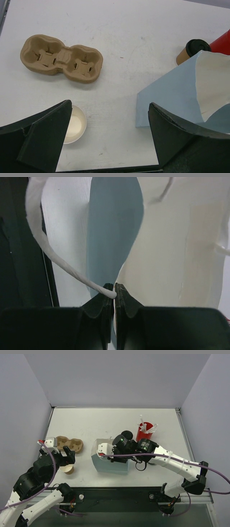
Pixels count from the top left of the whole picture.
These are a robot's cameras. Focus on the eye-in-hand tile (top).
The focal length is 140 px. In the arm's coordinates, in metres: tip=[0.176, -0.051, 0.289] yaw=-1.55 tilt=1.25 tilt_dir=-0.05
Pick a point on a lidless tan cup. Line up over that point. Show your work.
Lidless tan cup: at (74, 124)
Spot straight below the gripper: (93, 127)
Offset right in the picture: about -0.052 m
Offset up in the picture: about 0.006 m
Picture right, in the arm's axes = (cos(yaw), sin(yaw)) = (cos(-1.55), sin(-1.55)) = (0.021, -1.000)
Picture up, in the arm's axes = (-sin(yaw), cos(yaw)) = (1.000, 0.021)
Move = offset right * picture right + offset up * picture up = -0.052 * (0.021, -1.000) + 0.006 * (1.000, 0.021) = (0.005, 0.052) m
New position = tip + move = (0.176, -0.051) + (0.005, 0.052) = (0.181, 0.001) m
Length of the move = sqrt(0.005^2 + 0.052^2) = 0.052 m
Lined up before moving (within 0.02 m)? 0.052 >= 0.02, so no
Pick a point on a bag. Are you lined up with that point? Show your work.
Bag: at (172, 97)
Spot straight below the gripper: (93, 127)
Offset right in the picture: about 0.132 m
Offset up in the picture: about 0.040 m
Picture right, in the arm's axes = (cos(yaw), sin(yaw)) = (cos(-1.55), sin(-1.55)) = (0.021, -1.000)
Picture up, in the arm's axes = (-sin(yaw), cos(yaw)) = (1.000, 0.021)
Move = offset right * picture right + offset up * picture up = 0.132 * (0.021, -1.000) + 0.040 * (1.000, 0.021) = (0.043, -0.131) m
New position = tip + move = (0.176, -0.051) + (0.043, -0.131) = (0.219, -0.182) m
Length of the move = sqrt(0.043^2 + (-0.131)^2) = 0.138 m
Lined up (within 0.02 m)? 0.138 >= 0.02, so no
